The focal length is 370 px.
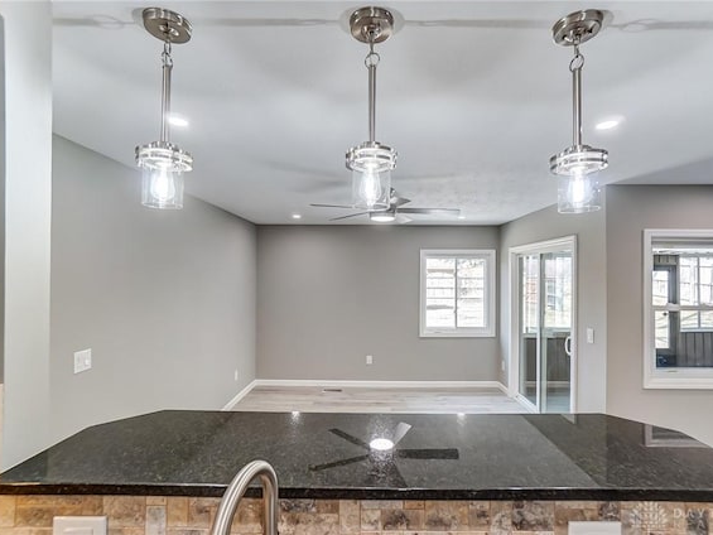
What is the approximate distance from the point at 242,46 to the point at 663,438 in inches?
73.5

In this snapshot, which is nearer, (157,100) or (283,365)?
(157,100)

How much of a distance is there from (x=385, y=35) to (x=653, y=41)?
0.92m

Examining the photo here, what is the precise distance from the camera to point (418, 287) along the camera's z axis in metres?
5.76

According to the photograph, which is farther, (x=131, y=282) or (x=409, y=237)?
(x=409, y=237)

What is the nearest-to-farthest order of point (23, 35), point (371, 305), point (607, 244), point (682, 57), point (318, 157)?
point (23, 35)
point (682, 57)
point (318, 157)
point (607, 244)
point (371, 305)

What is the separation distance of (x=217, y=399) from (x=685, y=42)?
4.87 m

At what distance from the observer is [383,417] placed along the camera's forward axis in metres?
1.32

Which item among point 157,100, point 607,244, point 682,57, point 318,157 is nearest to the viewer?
point 682,57

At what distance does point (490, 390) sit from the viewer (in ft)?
17.9

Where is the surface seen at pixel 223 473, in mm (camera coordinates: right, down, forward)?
(-319, 499, 902)

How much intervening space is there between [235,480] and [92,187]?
253cm

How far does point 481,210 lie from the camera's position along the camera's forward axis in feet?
14.6

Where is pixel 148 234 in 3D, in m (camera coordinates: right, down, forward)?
(-1.71, -0.28, 3.10)

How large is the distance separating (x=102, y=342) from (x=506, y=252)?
16.1ft

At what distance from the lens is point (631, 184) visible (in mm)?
3097

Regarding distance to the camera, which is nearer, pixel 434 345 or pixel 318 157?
pixel 318 157

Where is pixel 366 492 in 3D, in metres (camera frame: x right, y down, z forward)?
(0.02, 0.51, 0.83)

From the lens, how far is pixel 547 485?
33.0 inches

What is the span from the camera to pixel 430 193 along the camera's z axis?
3.63 m

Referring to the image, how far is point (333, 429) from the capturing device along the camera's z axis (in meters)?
1.18

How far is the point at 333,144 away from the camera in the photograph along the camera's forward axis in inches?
89.2

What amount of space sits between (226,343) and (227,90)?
147 inches
